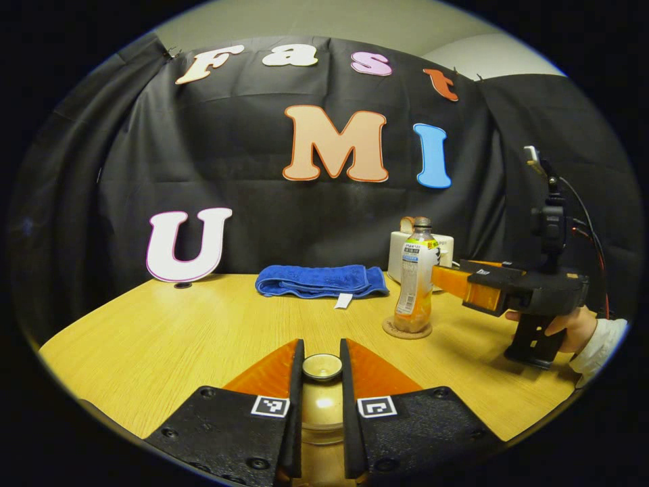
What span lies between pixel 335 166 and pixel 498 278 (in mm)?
646

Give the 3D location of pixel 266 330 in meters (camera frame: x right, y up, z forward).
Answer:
(-0.103, -0.172, 0.342)

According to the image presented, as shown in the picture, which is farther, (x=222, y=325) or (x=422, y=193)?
(x=422, y=193)

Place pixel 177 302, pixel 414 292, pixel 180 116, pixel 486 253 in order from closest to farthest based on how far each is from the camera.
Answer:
pixel 414 292 → pixel 177 302 → pixel 180 116 → pixel 486 253

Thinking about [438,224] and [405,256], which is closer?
[405,256]

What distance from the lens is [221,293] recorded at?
0.506 metres

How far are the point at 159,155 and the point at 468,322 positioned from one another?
1157 mm

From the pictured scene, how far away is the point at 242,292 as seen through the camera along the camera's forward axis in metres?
0.533

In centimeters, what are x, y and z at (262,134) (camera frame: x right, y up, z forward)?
(-21.9, 44.0, 65.6)

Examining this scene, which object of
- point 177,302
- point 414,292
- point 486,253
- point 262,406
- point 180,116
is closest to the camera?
point 262,406

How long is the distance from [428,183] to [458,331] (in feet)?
2.142

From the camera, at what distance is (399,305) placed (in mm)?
352

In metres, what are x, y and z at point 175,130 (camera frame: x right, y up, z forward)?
(-0.614, 0.534, 0.615)

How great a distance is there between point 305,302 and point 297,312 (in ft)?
0.216

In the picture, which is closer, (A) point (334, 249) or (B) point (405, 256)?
(B) point (405, 256)

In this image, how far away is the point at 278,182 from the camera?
712 mm

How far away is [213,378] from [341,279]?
18.24 inches

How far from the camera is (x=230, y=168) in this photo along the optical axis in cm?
68.9

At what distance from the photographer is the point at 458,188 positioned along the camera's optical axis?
2.534 feet

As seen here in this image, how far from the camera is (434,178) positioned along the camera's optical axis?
75.6 cm

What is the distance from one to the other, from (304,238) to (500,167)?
101.7 cm

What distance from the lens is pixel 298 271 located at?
0.638 metres

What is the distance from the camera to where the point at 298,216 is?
751 millimetres
